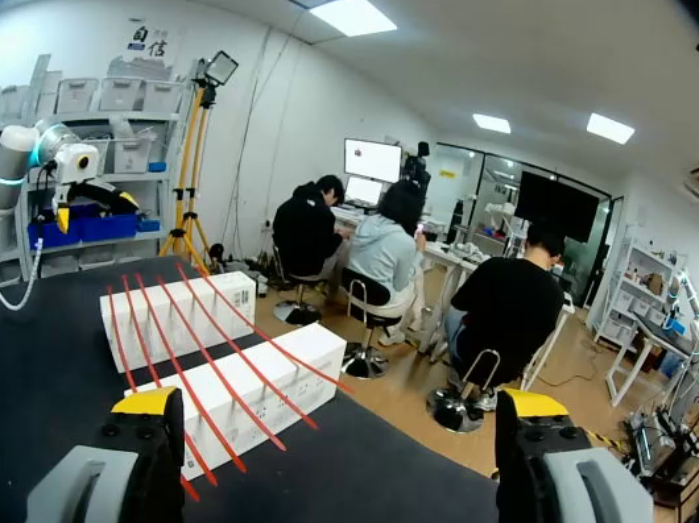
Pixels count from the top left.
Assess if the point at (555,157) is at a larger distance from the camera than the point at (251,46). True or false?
true
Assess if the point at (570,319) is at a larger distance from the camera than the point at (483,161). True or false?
false
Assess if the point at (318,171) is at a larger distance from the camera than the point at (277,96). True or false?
true
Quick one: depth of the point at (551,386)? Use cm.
172 centimeters
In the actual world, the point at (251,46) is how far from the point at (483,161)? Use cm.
482 centimeters
